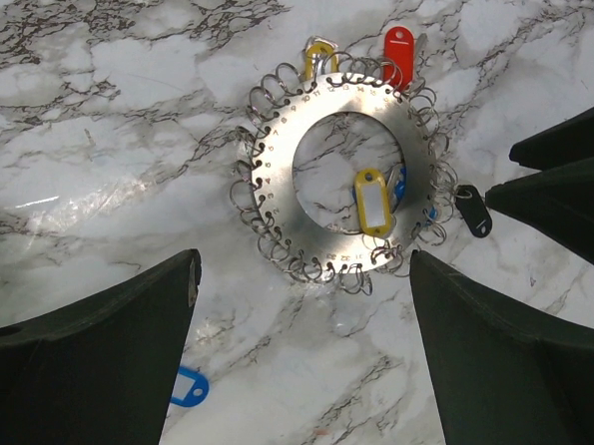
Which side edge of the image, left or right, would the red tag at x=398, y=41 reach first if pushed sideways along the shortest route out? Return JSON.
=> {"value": "right"}
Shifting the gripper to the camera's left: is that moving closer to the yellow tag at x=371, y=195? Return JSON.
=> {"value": "no"}
